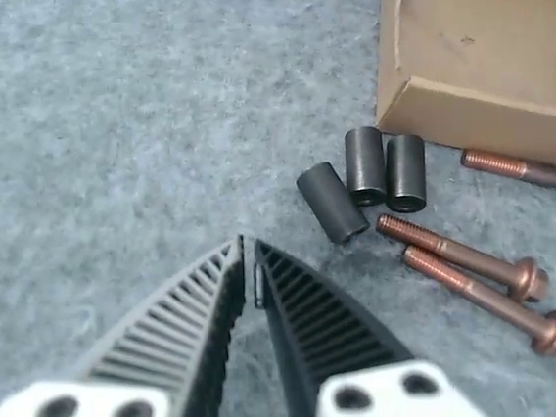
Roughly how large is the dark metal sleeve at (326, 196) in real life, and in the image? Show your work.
Real size ≈ 3.2 cm
Opposite edges: (309, 170), (352, 235)
Size in the image = √((352 - 309)² + (235 - 170)²) = 78 px
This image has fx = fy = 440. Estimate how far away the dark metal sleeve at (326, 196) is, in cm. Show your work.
Depth = focal length · real size / size in the image = 440 · 3.2 / 78 = 18.1 cm
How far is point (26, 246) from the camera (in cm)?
17.2
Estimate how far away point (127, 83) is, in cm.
20.6
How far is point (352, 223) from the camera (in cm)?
17.5
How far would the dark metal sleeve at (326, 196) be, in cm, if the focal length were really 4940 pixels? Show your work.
Depth = focal length · real size / size in the image = 4940 · 3.2 / 78 = 202.7 cm
